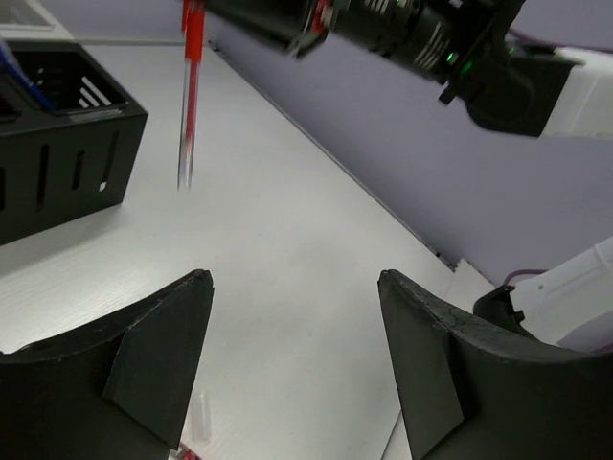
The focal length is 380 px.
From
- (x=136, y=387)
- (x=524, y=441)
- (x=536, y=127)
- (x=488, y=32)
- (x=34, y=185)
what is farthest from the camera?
(x=34, y=185)

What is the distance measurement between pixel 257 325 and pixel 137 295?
0.425 ft

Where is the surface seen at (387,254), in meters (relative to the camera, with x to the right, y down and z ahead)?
(0.134, 0.033, 0.645)

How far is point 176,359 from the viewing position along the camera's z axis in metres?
0.110

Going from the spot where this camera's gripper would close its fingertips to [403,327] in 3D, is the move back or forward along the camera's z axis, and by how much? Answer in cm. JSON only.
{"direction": "back", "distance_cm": 3.7}

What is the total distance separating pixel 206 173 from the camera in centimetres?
53.7

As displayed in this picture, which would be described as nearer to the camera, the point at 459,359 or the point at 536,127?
the point at 459,359

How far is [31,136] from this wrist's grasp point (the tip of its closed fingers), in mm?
250

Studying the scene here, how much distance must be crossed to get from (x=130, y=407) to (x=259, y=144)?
60.9 cm

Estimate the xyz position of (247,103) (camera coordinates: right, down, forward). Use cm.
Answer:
(-12.1, -25.8, 73.0)

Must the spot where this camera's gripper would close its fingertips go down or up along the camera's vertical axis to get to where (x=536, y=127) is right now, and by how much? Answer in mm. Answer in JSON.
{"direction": "up", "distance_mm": 99}

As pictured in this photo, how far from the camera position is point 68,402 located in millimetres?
62

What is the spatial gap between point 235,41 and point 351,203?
0.470 m

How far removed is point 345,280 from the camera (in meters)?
0.546

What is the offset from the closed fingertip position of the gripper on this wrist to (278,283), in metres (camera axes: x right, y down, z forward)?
(-0.034, 0.044, 0.327)

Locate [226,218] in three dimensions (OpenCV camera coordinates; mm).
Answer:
(-111, -23, 502)

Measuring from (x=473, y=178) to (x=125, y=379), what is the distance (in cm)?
72.1

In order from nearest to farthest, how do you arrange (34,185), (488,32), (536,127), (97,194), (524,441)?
(524,441)
(488,32)
(536,127)
(34,185)
(97,194)

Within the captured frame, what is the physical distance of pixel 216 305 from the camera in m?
0.410

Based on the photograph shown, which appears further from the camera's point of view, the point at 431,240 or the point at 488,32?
the point at 431,240

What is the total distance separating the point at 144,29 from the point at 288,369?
66.5cm

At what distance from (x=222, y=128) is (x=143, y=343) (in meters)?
0.589

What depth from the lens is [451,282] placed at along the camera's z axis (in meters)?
0.695

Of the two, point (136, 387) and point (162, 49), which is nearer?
point (136, 387)

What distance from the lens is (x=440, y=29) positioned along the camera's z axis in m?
0.263

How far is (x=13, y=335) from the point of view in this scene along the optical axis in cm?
29.5

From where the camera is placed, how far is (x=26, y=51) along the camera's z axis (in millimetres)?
319
